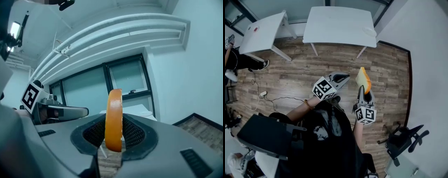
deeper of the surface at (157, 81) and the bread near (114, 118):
the surface at (157, 81)
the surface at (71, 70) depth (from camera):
1359 millimetres
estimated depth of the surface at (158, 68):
895 millimetres
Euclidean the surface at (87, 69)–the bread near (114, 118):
1680 millimetres
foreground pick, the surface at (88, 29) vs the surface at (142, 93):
the surface at (88, 29)
